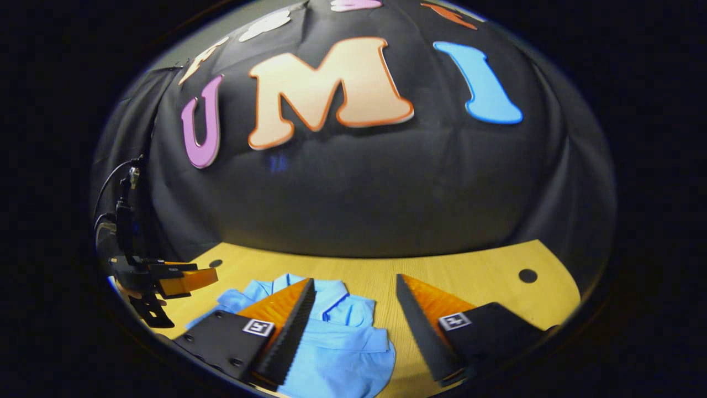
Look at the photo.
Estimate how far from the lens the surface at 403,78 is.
About 10.3 inches.
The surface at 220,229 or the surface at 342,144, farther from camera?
The surface at 220,229.
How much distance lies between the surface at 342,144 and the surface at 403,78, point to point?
About 8.3 inches.
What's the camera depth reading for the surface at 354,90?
About 11.3 inches.
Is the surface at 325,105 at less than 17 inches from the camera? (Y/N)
Y.
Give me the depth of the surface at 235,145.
About 13.8 inches.
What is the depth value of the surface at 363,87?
About 11.1 inches.
